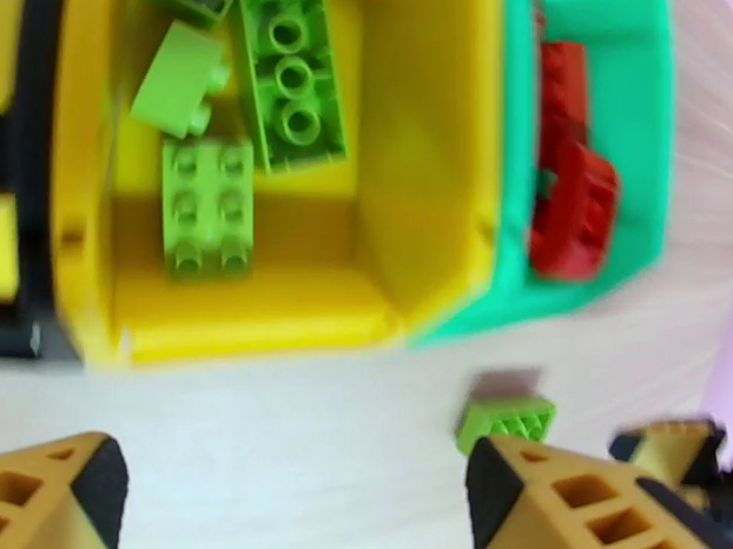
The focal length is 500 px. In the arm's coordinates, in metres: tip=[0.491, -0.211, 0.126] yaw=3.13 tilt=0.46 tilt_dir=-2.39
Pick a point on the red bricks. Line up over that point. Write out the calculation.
Red bricks: at (578, 206)
Where the gripper would land: (226, 339)
Error right in the image ≈ 0.146 m
Error up in the image ≈ 0.039 m
Image right, in the arm's axes = (cos(yaw), sin(yaw)) = (cos(3.13), sin(3.13)) = (-1.000, 0.012)
Image up, in the arm's axes = (-sin(yaw), cos(yaw)) = (-0.012, -1.000)
Move = error right × image right + error up × image up = 0.146 × (-1.000, 0.012) + 0.039 × (-0.012, -1.000) = (-0.146, -0.037) m
Target = tip + move = (0.491, -0.211) + (-0.146, -0.037) = (0.345, -0.248) m
Length of the move = √((-0.146)² + (-0.037)²) = 0.151 m
Lined up before the move (within 0.02 m)? 0.151 ≥ 0.02, so no
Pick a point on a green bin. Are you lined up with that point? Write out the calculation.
Green bin: at (636, 88)
Where the gripper would land: (226, 339)
Error right in the image ≈ 0.188 m
Error up in the image ≈ 0.094 m
Image right, in the arm's axes = (cos(yaw), sin(yaw)) = (cos(3.13), sin(3.13)) = (-1.000, 0.012)
Image up, in the arm's axes = (-sin(yaw), cos(yaw)) = (-0.012, -1.000)
Move = error right × image right + error up × image up = 0.188 × (-1.000, 0.012) + 0.094 × (-0.012, -1.000) = (-0.189, -0.092) m
Target = tip + move = (0.491, -0.211) + (-0.189, -0.092) = (0.302, -0.303) m
Length of the move = √((-0.189)² + (-0.092)²) = 0.210 m
Lined up (within 0.02 m)? 0.210 ≥ 0.02, so no
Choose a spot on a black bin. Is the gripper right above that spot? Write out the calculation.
Black bin: at (37, 88)
Where the gripper would land: (226, 339)
Error right in the image ≈ -0.049 m
Error up in the image ≈ 0.075 m
Image right, in the arm's axes = (cos(yaw), sin(yaw)) = (cos(3.13), sin(3.13)) = (-1.000, 0.012)
Image up, in the arm's axes = (-sin(yaw), cos(yaw)) = (-0.012, -1.000)
Move = error right × image right + error up × image up = -0.049 × (-1.000, 0.012) + 0.075 × (-0.012, -1.000) = (0.048, -0.076) m
Target = tip + move = (0.491, -0.211) + (0.048, -0.076) = (0.539, -0.287) m
Length of the move = √(0.048² + (-0.076)²) = 0.090 m
Lined up (within 0.02 m)? 0.090 ≥ 0.02, so no
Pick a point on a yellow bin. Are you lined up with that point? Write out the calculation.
Yellow bin: at (429, 124)
Where the gripper would land: (226, 339)
Error right in the image ≈ 0.066 m
Error up in the image ≈ 0.068 m
Image right, in the arm's axes = (cos(yaw), sin(yaw)) = (cos(3.13), sin(3.13)) = (-1.000, 0.012)
Image up, in the arm's axes = (-sin(yaw), cos(yaw)) = (-0.012, -1.000)
Move = error right × image right + error up × image up = 0.066 × (-1.000, 0.012) + 0.068 × (-0.012, -1.000) = (-0.067, -0.067) m
Target = tip + move = (0.491, -0.211) + (-0.067, -0.067) = (0.424, -0.278) m
Length of the move = √((-0.067)² + (-0.067)²) = 0.095 m
Lined up (within 0.02 m)? 0.095 ≥ 0.02, so no
